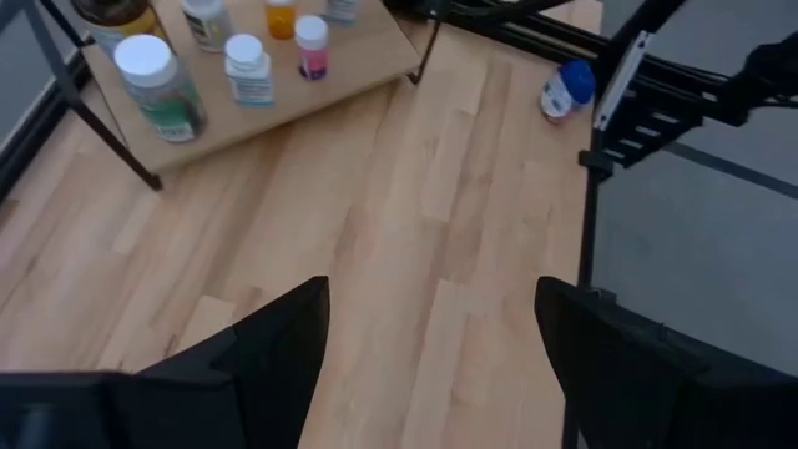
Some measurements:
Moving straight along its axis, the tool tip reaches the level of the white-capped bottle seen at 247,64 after 38.5 centimetres.
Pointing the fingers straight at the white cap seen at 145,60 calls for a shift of 25.9 centimetres left and 7.6 centimetres up.
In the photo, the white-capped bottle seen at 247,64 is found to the left of the gripper.
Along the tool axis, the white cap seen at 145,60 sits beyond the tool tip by 32.0 centimetres.
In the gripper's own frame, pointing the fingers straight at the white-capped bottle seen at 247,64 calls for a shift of 18.3 centimetres left and 7.5 centimetres up.
